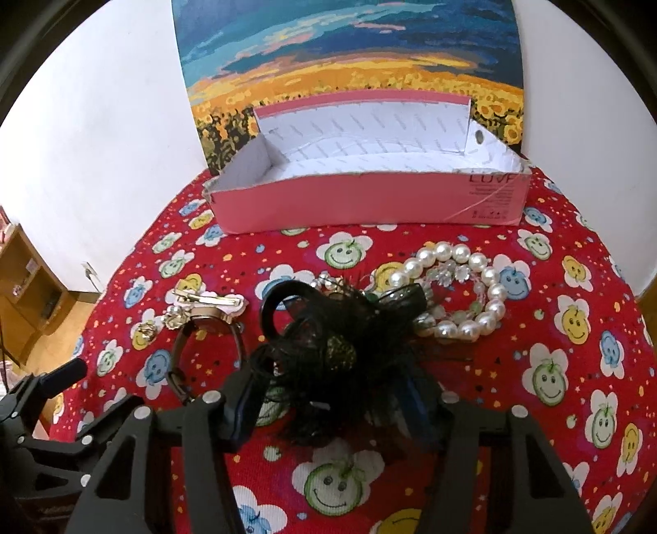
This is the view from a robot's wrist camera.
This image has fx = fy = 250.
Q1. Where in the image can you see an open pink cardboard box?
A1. 369,205

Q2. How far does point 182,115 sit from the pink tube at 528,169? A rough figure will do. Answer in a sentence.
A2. I can't spot any pink tube.

